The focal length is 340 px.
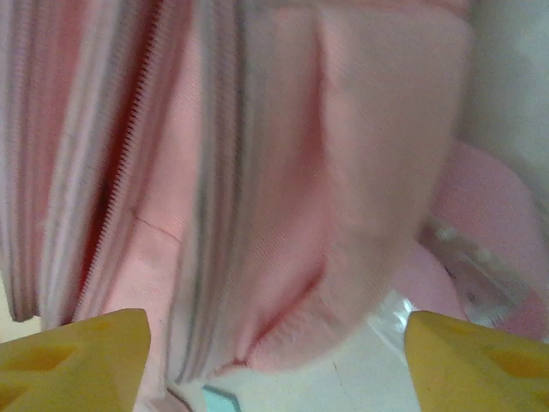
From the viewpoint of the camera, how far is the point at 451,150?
0.373 feet

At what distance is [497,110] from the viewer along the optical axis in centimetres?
10.6

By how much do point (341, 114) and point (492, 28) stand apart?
0.054 metres

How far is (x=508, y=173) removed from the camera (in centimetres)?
10.6

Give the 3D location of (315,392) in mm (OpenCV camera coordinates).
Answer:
(25, 108, 194)

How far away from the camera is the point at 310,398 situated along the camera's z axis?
7.79 inches

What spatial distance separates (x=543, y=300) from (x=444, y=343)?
5.8cm

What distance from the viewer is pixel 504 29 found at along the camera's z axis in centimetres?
10.0

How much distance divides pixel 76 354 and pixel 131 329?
0.061 feet

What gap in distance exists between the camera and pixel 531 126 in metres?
0.101

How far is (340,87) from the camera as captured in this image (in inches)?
3.88

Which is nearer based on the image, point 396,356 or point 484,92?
point 484,92

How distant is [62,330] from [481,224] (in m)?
0.127

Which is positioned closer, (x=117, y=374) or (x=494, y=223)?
(x=117, y=374)

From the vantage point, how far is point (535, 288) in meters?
0.108

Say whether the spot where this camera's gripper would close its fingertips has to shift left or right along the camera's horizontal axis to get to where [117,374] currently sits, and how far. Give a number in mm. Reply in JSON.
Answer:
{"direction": "left", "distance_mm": 37}

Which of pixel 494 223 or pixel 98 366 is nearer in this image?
pixel 98 366

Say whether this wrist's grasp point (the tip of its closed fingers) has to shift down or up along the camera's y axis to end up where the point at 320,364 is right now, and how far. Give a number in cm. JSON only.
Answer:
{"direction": "down", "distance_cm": 5.4}

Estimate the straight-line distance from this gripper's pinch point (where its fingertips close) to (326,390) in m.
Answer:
0.119

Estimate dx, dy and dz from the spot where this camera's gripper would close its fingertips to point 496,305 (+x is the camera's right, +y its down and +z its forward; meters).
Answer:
(0.077, 0.001, 0.023)

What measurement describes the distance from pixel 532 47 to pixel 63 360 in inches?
5.69

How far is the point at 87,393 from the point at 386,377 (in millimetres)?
133

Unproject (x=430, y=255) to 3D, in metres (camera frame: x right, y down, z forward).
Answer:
(0.061, 0.019, 0.130)

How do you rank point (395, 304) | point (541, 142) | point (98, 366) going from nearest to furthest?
point (98, 366) → point (541, 142) → point (395, 304)

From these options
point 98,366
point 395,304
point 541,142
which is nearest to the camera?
point 98,366

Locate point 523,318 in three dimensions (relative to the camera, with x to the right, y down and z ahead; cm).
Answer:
(8.4, 3.8, 11.2)

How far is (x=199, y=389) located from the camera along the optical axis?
30.8cm
